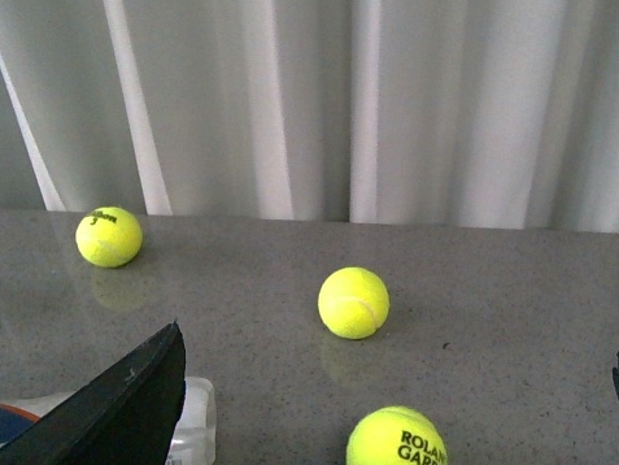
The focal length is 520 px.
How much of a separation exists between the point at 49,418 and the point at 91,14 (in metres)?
0.658

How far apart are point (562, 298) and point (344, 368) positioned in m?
0.263

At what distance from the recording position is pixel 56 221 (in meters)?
0.730

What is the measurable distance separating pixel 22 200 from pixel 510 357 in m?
0.693

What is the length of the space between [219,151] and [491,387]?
1.520 ft

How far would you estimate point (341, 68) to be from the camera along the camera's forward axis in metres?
0.621

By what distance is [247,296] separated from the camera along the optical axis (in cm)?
56.9

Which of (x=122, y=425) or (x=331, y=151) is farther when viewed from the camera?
(x=331, y=151)

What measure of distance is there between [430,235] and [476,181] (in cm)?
9.5

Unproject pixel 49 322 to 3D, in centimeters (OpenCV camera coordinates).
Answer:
(-26.2, 9.1, 54.4)

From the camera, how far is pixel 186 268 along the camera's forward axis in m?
0.622

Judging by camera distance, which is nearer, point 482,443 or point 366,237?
point 482,443

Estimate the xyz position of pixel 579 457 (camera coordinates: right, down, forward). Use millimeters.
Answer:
(205, 172, 378)

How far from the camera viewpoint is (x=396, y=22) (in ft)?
1.810

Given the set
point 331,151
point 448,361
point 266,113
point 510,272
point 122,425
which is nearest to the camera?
point 122,425

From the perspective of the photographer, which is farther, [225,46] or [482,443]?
[225,46]

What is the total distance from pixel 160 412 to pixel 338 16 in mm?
574

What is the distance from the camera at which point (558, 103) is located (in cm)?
60.5

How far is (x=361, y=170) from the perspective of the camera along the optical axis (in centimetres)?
66.2

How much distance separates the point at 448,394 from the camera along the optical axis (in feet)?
1.437

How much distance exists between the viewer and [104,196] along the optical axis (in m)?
0.772

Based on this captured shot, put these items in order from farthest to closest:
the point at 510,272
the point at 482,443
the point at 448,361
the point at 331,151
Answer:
the point at 331,151 > the point at 510,272 > the point at 448,361 > the point at 482,443

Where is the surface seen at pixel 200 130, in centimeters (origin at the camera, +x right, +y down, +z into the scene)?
(-14.2, -13.4, 69.1)
